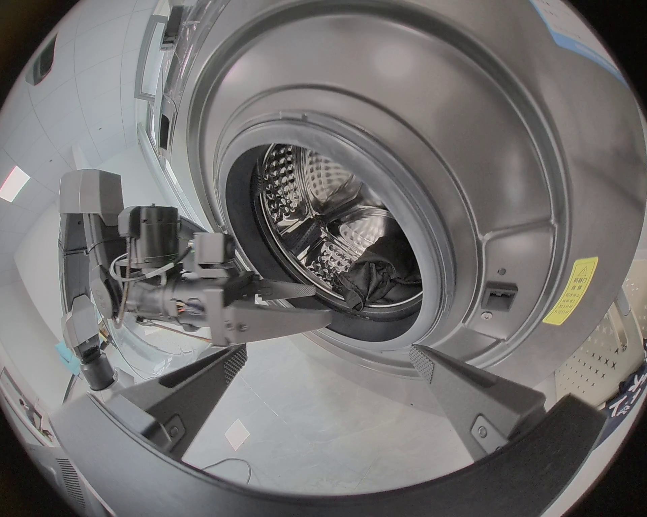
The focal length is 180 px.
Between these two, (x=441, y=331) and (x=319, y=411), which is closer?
(x=441, y=331)

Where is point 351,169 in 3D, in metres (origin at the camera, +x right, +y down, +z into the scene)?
(0.016, -0.050, 0.091)

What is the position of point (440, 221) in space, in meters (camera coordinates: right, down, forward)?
(0.063, -0.020, 0.082)

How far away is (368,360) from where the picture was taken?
0.27m

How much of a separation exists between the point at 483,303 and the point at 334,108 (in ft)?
0.50

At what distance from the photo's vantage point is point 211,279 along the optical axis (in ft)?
0.47

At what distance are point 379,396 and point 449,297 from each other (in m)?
0.48

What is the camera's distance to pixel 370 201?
41.0cm

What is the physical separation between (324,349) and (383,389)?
170mm

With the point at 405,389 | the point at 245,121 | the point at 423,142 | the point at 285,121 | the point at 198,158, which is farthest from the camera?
the point at 405,389

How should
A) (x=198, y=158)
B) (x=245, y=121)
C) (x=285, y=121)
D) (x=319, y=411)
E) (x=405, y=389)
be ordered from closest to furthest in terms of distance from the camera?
(x=285, y=121) < (x=245, y=121) < (x=198, y=158) < (x=405, y=389) < (x=319, y=411)

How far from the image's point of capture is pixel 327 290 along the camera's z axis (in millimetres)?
362

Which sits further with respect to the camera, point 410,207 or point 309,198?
point 309,198

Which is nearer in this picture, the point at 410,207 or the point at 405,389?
the point at 410,207

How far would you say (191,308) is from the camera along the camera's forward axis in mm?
129

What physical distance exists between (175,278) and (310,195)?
46.7 cm

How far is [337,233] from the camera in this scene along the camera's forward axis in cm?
56.4

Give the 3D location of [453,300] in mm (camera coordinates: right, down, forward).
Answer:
(91, 30, 104)

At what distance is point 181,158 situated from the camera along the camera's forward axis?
0.690ft

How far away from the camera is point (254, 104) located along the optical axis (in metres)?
0.10

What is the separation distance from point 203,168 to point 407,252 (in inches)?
14.35

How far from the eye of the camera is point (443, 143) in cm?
6.0

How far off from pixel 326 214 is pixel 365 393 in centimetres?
55.7
